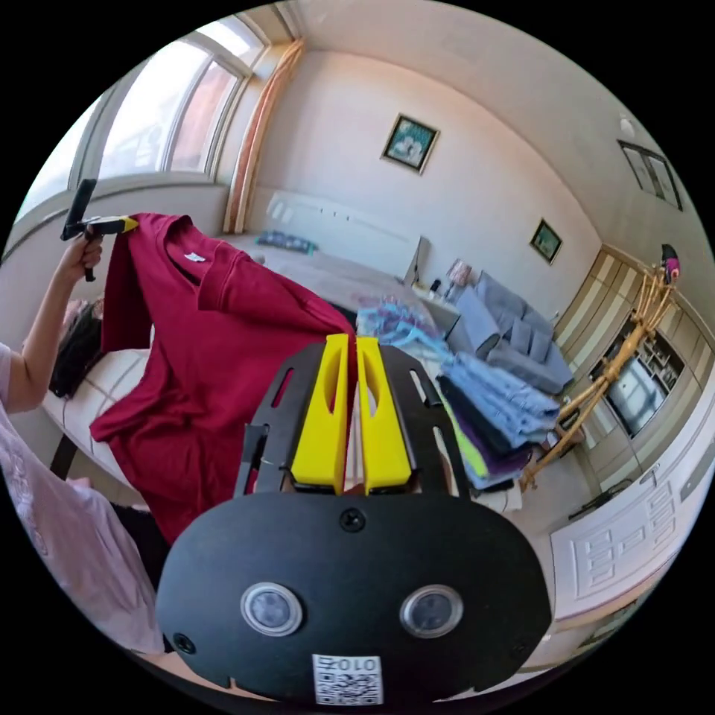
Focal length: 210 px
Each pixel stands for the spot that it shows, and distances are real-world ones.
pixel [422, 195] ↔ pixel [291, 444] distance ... 2.607 m.
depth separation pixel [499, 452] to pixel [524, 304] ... 1.873 m.
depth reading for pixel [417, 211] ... 1.875 m.
